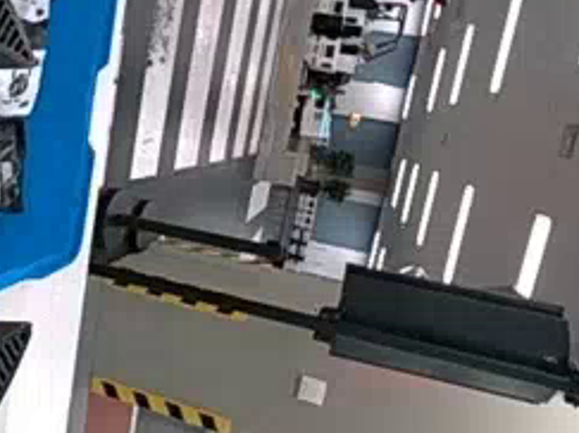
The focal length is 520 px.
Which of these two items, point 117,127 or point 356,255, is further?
point 356,255

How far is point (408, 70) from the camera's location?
12.88 m

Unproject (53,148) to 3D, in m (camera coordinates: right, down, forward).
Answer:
(-0.232, -0.067, 0.478)

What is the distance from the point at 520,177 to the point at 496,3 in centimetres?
347.4

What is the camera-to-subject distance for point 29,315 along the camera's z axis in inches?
22.79

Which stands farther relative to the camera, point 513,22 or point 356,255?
point 356,255

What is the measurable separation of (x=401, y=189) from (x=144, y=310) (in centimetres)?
928.7

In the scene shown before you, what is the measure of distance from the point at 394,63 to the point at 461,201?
22.591 ft

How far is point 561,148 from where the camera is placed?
14.396 ft

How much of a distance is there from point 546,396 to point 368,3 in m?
9.35

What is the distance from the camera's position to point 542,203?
4523 millimetres

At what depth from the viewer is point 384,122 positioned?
13.18 metres

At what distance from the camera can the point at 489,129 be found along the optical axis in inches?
252.63

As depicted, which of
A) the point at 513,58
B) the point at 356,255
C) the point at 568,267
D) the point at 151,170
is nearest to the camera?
the point at 151,170

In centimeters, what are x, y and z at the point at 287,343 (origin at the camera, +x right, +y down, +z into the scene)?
(-2.4, 62.7, 259.6)

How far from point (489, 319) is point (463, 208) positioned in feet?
16.64

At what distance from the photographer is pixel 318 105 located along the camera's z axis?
32.012 feet

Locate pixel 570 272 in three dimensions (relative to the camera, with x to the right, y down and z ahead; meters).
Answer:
(1.874, 0.372, 3.812)

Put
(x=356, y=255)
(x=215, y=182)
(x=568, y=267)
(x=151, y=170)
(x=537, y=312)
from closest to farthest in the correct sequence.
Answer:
(x=537, y=312) < (x=151, y=170) < (x=568, y=267) < (x=215, y=182) < (x=356, y=255)

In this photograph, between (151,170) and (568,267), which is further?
(568,267)

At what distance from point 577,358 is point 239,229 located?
4.33 m

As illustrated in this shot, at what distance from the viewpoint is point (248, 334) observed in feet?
8.56

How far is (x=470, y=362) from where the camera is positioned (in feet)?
5.71
